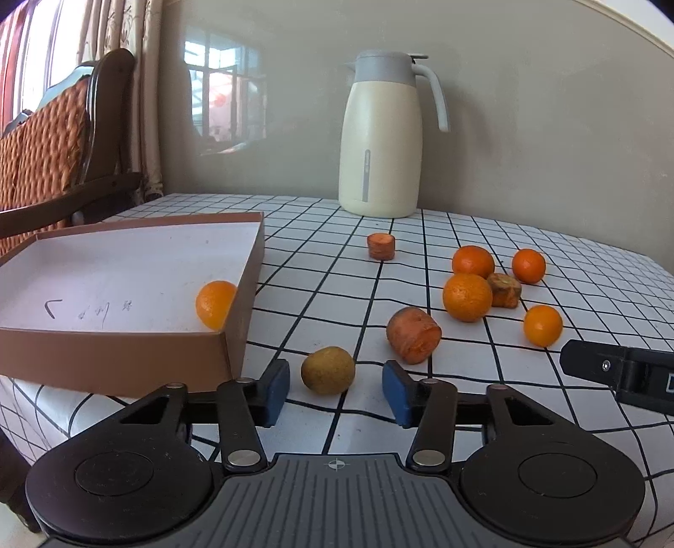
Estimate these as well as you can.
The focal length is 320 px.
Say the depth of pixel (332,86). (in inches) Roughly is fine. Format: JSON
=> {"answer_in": 20}
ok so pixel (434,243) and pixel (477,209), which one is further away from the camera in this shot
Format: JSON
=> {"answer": "pixel (477,209)"}
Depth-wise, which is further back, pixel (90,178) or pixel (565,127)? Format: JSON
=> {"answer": "pixel (90,178)"}
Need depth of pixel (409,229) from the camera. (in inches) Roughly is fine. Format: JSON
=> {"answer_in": 17}
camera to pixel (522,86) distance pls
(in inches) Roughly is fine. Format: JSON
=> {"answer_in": 17}
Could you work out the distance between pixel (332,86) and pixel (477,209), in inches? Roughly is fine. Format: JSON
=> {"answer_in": 15}
